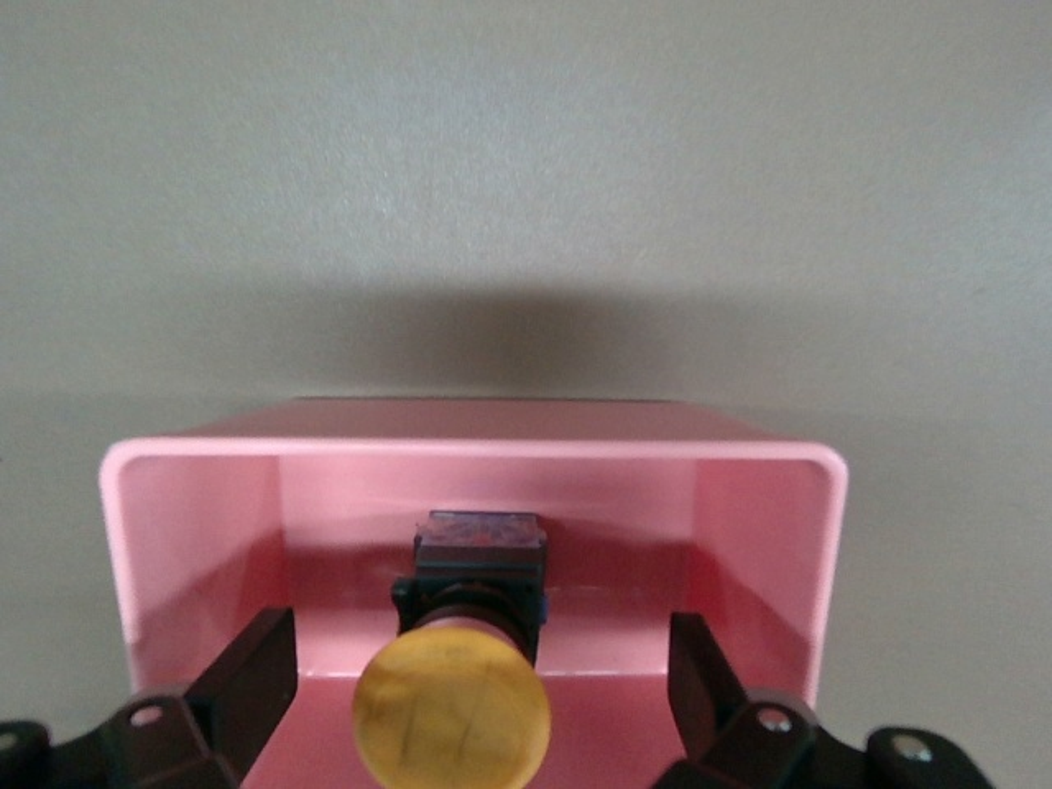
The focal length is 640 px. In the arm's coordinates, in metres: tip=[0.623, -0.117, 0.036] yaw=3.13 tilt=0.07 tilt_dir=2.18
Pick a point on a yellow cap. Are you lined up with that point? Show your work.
Yellow cap: pixel (451, 702)
Spot straight below the gripper: (488, 628)
Gap right in the image ≈ -0.006 m
Gap up in the image ≈ 0.009 m (as if seen from straight overhead; perspective puts the point's pixel below the landing spot)
Image right, in the arm's axes = (cos(yaw), sin(yaw)) = (cos(3.13), sin(3.13)) = (-1.000, 0.012)
Image up, in the arm's axes = (-sin(yaw), cos(yaw)) = (-0.012, -1.000)
Move = gap right × image right + gap up × image up = -0.006 × (-1.000, 0.012) + 0.009 × (-0.012, -1.000) = (0.006, -0.009) m
Target = tip + move = (0.623, -0.117) + (0.006, -0.009) = (0.629, -0.126) m
Distance to move = √(0.006² + (-0.009)²) = 0.011 m
Lined up (within 0.02 m)? 0.011 < 0.02, so yes
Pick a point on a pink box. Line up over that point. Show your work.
Pink box: pixel (678, 508)
Spot straight below the gripper: (488, 628)
Gap right in the image ≈ 0.060 m
Gap up in the image ≈ 0.018 m
Image right, in the arm's axes = (cos(yaw), sin(yaw)) = (cos(3.13), sin(3.13)) = (-1.000, 0.012)
Image up, in the arm's axes = (-sin(yaw), cos(yaw)) = (-0.012, -1.000)
Move = gap right × image right + gap up × image up = 0.060 × (-1.000, 0.012) + 0.018 × (-0.012, -1.000) = (-0.060, -0.017) m
Target = tip + move = (0.623, -0.117) + (-0.060, -0.017) = (0.563, -0.134) m
Distance to move = √((-0.060)² + (-0.017)²) = 0.062 m
Lined up to begin with (within 0.02 m)? 0.062 ≥ 0.02, so no
